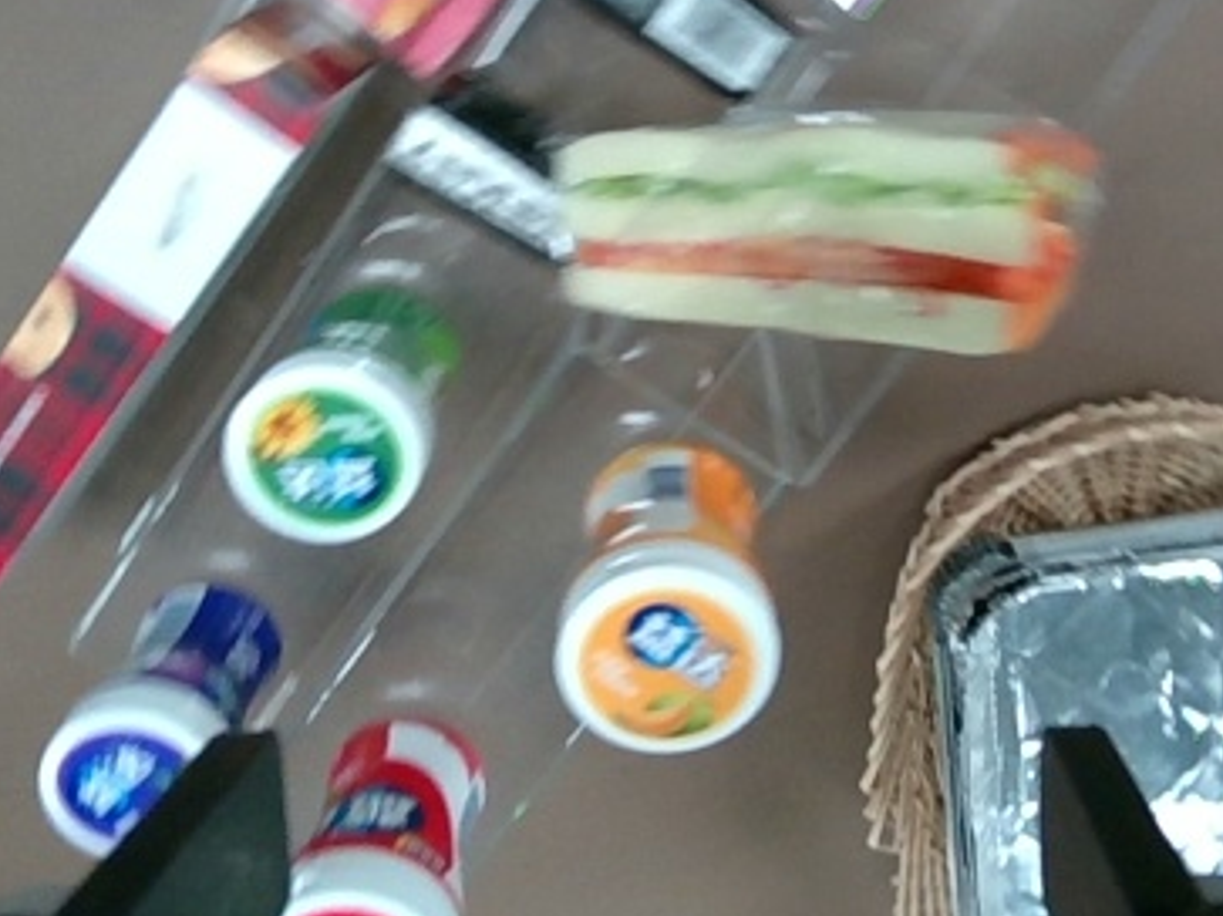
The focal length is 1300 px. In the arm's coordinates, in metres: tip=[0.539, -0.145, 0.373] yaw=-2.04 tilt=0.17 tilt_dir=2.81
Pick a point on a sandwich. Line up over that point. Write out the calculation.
Sandwich: pixel (924, 234)
Where the gripper would land: (702, 298)
Gap right in the image ≈ 0.049 m
Gap up in the image ≈ 0.026 m
Image right, in the arm's axes = (cos(yaw), sin(yaw)) = (cos(-2.04), sin(-2.04)) = (-0.452, -0.892)
Image up, in the arm's axes = (-sin(yaw), cos(yaw)) = (0.892, -0.452)
Move = gap right × image right + gap up × image up = 0.049 × (-0.452, -0.892) + 0.026 × (0.892, -0.452) = (0.001, -0.055) m
Target = tip + move = (0.539, -0.145) + (0.001, -0.055) = (0.540, -0.200) m
Length of the move = √(0.001² + (-0.055)²) = 0.055 m
Lined up to begin with (within 0.02 m)? 0.055 ≥ 0.02, so no
